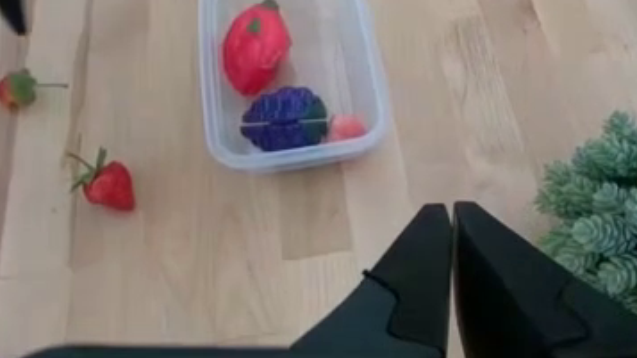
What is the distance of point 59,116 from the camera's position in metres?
0.460

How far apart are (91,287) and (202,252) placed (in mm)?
73

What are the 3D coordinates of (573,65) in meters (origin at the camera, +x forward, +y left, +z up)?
(0.450, -0.211, 0.094)

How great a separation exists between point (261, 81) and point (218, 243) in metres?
0.121

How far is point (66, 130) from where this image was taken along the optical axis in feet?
1.491

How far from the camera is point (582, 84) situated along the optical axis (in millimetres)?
443

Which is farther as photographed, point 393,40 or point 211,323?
point 393,40

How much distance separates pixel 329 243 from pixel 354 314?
0.343m

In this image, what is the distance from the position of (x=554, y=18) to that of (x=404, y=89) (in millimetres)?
152

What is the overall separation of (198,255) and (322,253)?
3.27 inches

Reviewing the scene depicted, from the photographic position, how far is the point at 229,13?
46.5 centimetres

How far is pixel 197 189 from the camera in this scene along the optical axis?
42.9 cm

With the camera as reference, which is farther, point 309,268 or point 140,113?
point 140,113

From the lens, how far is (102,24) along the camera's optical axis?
0.492m

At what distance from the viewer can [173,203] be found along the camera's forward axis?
0.426 m

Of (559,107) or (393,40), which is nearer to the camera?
(559,107)

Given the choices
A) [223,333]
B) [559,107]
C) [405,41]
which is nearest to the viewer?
[223,333]

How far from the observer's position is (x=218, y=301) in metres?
0.397

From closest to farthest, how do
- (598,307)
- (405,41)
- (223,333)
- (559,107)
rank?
(598,307)
(223,333)
(559,107)
(405,41)

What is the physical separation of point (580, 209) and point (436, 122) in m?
0.154

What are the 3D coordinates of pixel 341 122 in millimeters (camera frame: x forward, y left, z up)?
(409, -17, 41)

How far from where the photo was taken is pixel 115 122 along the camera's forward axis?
45.5cm

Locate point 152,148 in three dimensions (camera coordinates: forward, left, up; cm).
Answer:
(44.4, 12.1, 2.3)
